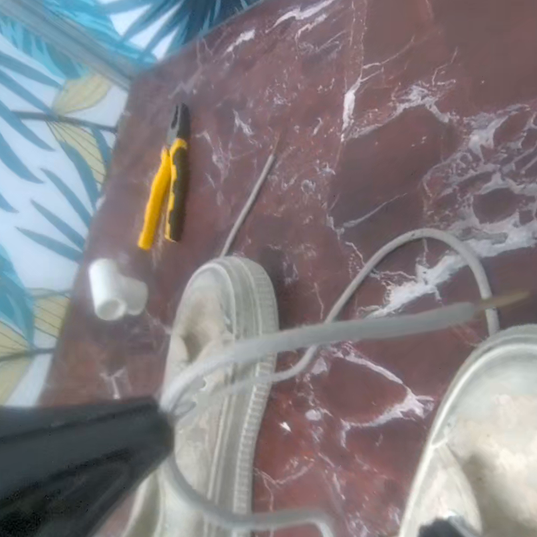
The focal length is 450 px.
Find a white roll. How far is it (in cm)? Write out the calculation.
Pixel: (120, 294)
Edges: (112, 259), (124, 315)
Size in pixels = √((124 - 112)² + (315 - 259)²) = 57 px
Actual size ≈ 6.4 cm
Depth = focal length · actual size / size in pixels = 450 · 6.4 / 57 = 50.5 cm
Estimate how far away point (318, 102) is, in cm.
40.0
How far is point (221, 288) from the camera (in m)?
0.348
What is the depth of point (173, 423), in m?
0.131
